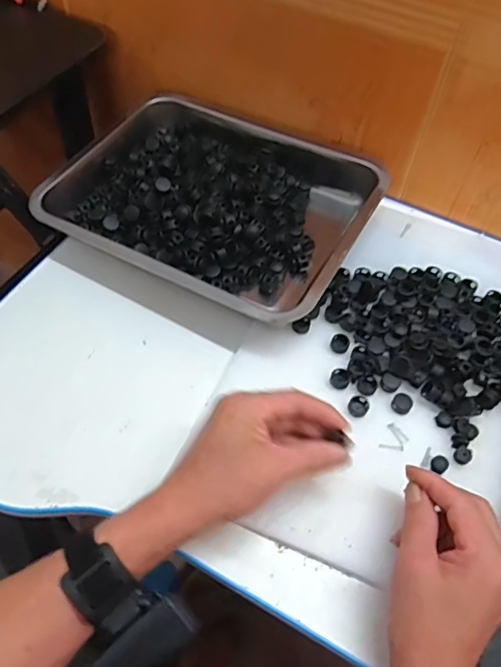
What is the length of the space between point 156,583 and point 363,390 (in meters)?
0.66

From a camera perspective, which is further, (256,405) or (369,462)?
(369,462)

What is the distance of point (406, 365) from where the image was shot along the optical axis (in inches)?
18.17

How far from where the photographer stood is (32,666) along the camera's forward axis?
1.038ft

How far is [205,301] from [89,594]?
0.27 meters

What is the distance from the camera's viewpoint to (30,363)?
49.2 cm

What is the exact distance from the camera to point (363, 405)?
18.07 inches

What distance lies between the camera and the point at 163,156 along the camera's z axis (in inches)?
23.74

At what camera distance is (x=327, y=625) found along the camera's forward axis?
14.95 inches

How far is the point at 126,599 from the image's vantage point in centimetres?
34.1

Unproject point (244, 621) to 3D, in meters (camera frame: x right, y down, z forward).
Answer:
(-0.010, 0.477, 0.886)

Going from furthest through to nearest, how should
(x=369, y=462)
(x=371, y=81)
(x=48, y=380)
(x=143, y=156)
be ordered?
(x=143, y=156) > (x=371, y=81) > (x=48, y=380) > (x=369, y=462)

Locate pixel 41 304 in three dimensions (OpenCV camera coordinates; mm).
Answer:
(-204, -28, 525)

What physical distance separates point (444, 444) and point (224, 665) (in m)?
0.64

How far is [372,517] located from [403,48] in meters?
0.43

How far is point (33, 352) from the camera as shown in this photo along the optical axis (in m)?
0.50

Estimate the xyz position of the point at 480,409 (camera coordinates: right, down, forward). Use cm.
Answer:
(19.6, 6.5, 45.9)

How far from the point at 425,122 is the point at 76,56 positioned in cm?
38.4

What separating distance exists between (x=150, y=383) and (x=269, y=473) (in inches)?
6.48

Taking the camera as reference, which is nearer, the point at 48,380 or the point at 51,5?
the point at 48,380

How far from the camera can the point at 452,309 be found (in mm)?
510

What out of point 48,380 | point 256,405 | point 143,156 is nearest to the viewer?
point 256,405

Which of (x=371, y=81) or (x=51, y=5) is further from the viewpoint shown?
(x=51, y=5)
